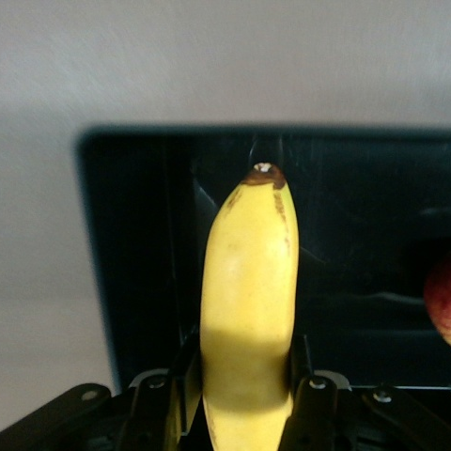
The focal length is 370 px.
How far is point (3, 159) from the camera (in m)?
0.262
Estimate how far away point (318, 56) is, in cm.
23.4
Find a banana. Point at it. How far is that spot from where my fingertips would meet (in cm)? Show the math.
Where the fingertips would meet: pixel (246, 367), depth ≈ 16.4 cm
Banana: pixel (252, 253), depth ≈ 12.5 cm
Ahead = object depth - fingertip depth = 12.5 - 16.4 = -3.9 cm
Right of the fingertips ≈ 0.5 cm
Down from the fingertips ≈ -5.4 cm
Distance = √(ahead² + right² + down²) = √((-3.9)² + 0.5² + (-5.4)²) = 6.7 cm
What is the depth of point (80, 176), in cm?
15.9
